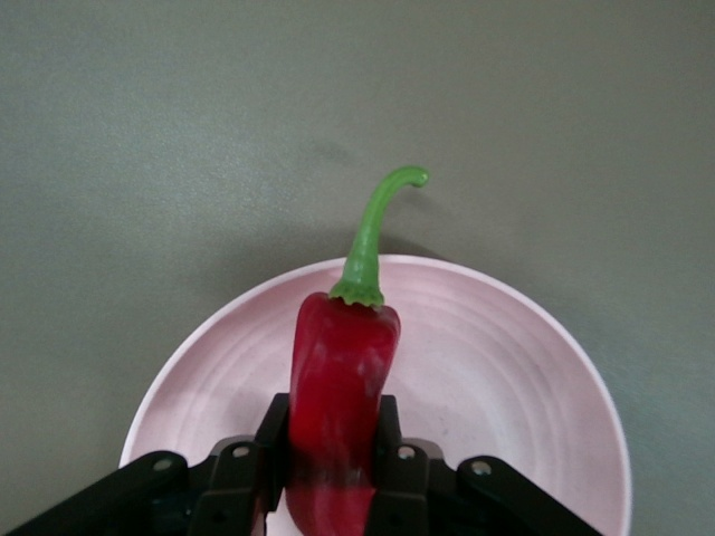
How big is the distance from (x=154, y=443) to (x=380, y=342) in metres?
0.10

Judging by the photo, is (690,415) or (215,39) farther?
(690,415)

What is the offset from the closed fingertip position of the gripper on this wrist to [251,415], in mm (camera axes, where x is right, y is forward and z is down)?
(-35, 14, -3)

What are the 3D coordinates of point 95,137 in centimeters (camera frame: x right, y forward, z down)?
(-10.9, 17.6, -5.5)

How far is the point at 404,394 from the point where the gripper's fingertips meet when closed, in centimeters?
3.8

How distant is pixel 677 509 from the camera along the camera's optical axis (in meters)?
0.20

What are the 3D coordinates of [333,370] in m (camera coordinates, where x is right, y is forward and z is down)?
(-0.008, 0.125, 0.028)

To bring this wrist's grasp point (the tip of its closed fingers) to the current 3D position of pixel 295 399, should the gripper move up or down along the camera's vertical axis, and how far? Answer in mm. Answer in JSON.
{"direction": "up", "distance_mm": 24}

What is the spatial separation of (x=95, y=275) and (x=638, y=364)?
0.24 meters

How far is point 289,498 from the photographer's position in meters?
0.13

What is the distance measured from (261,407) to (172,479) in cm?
7.2

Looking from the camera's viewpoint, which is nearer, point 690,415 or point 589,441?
point 589,441

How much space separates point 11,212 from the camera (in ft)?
0.57

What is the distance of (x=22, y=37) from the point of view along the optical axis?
0.561ft

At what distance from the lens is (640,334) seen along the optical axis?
0.650ft

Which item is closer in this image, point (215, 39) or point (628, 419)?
point (215, 39)

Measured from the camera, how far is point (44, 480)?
0.18 meters

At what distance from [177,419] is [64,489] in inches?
2.59

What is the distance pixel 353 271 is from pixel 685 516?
0.20 metres

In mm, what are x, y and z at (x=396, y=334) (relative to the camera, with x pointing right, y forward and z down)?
(11, 136, 19)

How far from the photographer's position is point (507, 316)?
0.17m

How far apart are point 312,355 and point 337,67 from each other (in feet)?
0.41

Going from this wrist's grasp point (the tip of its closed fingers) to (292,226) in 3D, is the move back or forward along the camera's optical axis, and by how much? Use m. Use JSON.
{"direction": "forward", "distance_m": 0.019}

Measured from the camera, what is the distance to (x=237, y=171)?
0.18 meters

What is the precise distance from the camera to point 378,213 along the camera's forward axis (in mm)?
152
